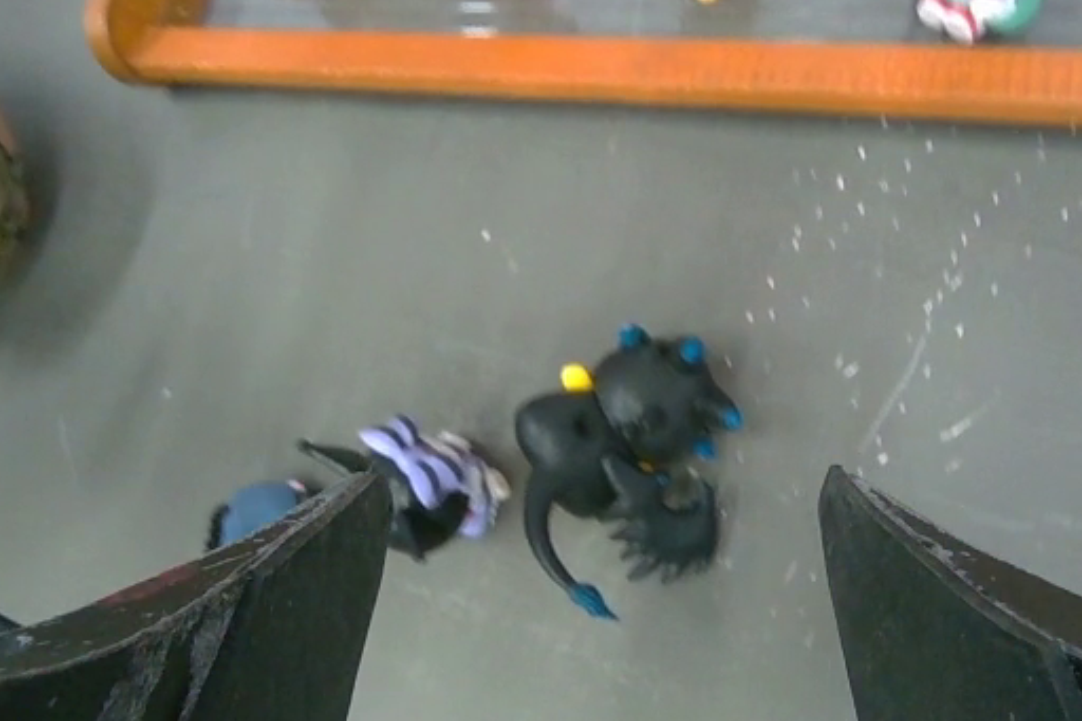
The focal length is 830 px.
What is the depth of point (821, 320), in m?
0.255
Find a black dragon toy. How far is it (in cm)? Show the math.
Location: (599, 442)
Edge pixels: (524, 527), (737, 406)
Size in the image = √((737 - 524)² + (527 - 406)²) = 245 px
Physical size ≈ 6.7 cm
Depth = focal length · physical size / size in the image = 830 · 6.7 / 245 = 22.7 cm
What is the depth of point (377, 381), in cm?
29.4
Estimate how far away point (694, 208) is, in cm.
27.3
